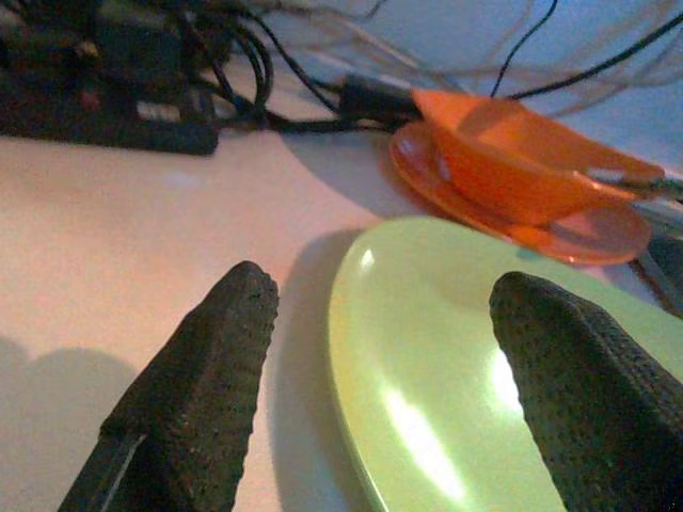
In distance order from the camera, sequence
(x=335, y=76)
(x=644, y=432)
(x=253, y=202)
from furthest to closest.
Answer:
1. (x=335, y=76)
2. (x=253, y=202)
3. (x=644, y=432)

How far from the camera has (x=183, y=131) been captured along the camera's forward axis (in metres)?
0.275

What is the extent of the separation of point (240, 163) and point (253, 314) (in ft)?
0.762

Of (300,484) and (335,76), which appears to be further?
(335,76)

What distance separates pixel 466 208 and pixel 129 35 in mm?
243

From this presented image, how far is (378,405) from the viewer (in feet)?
0.498

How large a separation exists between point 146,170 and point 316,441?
197 millimetres

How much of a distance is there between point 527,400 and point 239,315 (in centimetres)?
6.0

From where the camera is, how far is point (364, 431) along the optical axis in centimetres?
13.7

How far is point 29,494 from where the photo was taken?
117 mm

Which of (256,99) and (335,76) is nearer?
(256,99)

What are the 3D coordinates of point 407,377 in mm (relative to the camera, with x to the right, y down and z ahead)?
(26, 45, 171)

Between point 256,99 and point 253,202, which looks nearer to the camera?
point 253,202

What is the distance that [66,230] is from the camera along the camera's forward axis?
0.198 meters

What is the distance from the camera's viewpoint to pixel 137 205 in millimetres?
229

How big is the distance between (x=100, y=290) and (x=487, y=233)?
0.234 meters

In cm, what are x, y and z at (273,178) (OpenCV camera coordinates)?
(-4.6, -5.8, 29.3)

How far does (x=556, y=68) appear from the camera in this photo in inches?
17.69

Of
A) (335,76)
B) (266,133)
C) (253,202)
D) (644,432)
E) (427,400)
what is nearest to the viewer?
(644,432)

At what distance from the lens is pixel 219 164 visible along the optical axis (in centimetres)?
28.8

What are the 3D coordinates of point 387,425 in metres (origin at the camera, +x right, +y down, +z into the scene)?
(0.016, 0.056, 0.148)

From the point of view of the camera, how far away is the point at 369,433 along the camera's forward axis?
0.455 feet

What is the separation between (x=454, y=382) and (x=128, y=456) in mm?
146
